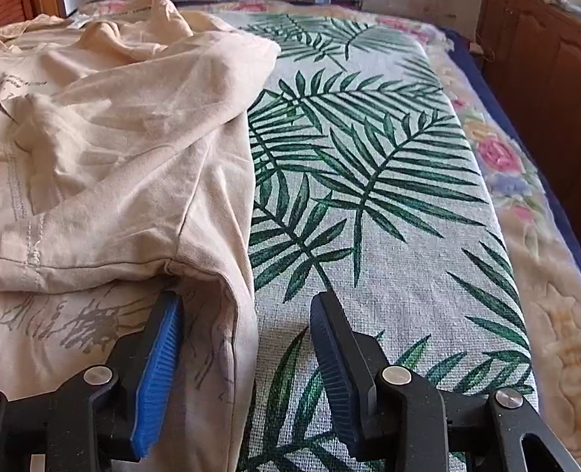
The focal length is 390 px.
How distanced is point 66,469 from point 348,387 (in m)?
0.061

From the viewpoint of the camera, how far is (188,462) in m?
0.100

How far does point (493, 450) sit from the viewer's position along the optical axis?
6.4cm

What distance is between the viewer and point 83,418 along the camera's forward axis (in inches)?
2.49

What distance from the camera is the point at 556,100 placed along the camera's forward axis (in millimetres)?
1165

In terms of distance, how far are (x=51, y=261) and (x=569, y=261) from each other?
2.027ft

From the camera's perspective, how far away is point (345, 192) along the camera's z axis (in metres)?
0.183

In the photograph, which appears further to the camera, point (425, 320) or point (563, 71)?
point (563, 71)

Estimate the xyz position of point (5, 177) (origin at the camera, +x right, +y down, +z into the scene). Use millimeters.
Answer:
(-148, -28, 162)

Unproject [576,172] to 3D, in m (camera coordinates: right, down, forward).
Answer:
(1.005, -0.191, 1.069)

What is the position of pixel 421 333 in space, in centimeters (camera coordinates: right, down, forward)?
(4.8, 3.6, 13.5)

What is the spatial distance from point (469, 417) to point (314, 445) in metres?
0.053

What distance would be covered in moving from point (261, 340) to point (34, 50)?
0.368 metres

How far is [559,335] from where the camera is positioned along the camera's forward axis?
0.394 metres

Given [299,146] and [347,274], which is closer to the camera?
[347,274]

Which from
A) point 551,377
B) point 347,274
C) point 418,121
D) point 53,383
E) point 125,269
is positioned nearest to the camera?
point 53,383

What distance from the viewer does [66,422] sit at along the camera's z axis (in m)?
0.061

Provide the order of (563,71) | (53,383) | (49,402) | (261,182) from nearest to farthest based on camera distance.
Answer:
(49,402) < (53,383) < (261,182) < (563,71)

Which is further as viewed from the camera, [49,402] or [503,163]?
[503,163]

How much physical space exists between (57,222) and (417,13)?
218.2 centimetres

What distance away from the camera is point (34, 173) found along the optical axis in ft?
0.532

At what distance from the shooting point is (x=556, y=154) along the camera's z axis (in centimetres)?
118.7
